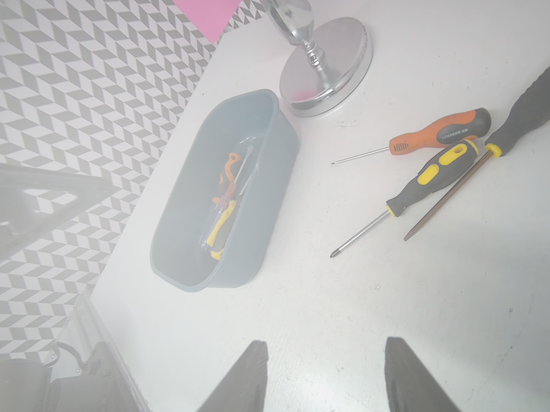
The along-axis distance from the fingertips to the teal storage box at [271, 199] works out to 189 millimeters.
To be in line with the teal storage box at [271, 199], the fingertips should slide 48 millimeters left.
